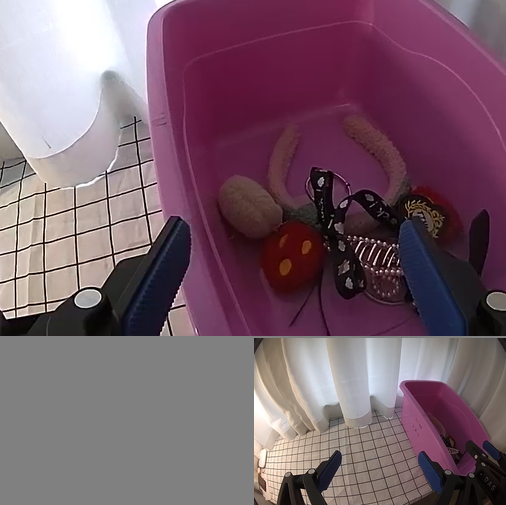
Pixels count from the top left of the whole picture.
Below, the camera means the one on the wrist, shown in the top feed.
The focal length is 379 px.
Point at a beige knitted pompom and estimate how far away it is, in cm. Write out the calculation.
Position in the image: (247, 206)
Edge pixels: (223, 183), (272, 232)
Span in pixels = sqrt((272 - 223)^2 + (232 - 183)^2) = 69 px
Physical span: about 6.5 cm
Distance from the camera = focal length * physical span / span in pixels = 379 * 6.5 / 69 = 35.7 cm
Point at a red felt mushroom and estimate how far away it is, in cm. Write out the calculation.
Position in the image: (293, 258)
Edge pixels: (263, 273), (322, 239)
Span in pixels = sqrt((322 - 263)^2 + (273 - 239)^2) = 68 px
Physical span: about 6.3 cm
Distance from the camera = focal length * physical span / span in pixels = 379 * 6.3 / 68 = 35.1 cm
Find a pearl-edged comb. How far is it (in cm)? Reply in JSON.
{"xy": [379, 261], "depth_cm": 31.5}
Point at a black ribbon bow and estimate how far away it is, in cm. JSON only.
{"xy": [335, 227], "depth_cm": 33.1}
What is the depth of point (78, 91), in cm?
37.2
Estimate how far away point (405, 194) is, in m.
0.369
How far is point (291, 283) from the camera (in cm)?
32.1
